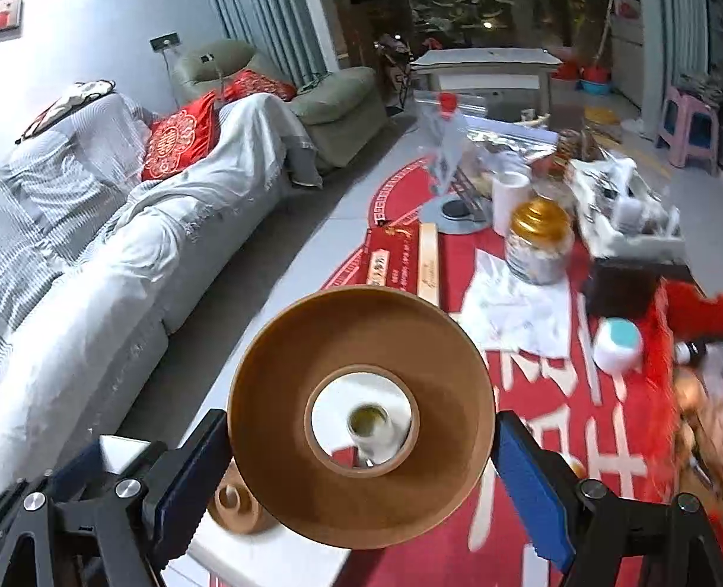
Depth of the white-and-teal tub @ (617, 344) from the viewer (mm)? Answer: 339 mm
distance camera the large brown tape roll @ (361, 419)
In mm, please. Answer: 375 mm
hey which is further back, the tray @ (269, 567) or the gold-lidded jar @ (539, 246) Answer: The gold-lidded jar
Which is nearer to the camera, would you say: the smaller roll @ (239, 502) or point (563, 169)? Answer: The smaller roll @ (239, 502)
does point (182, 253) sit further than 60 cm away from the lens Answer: Yes
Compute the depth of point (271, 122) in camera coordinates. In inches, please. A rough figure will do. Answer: 53 in
